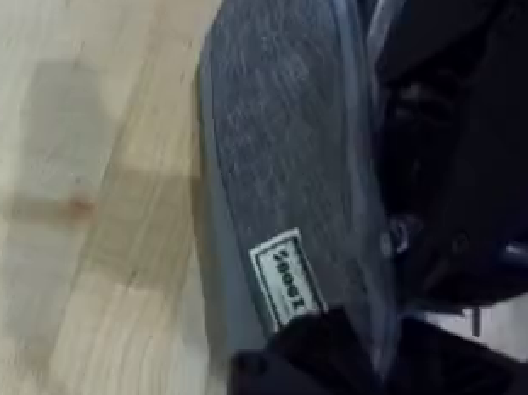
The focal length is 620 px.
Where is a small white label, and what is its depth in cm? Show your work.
Location: (282, 268)
Endpoints: (259, 287), (309, 270)
Apparent size = √((309 - 259)² + (287 - 270)²) = 53 px
True size ≈ 1.9 cm
Depth = focal length · true size / apparent size = 620 · 1.9 / 53 = 22.2 cm
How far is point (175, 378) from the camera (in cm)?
24.1
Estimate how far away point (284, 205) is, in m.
0.226
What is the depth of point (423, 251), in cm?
14.4
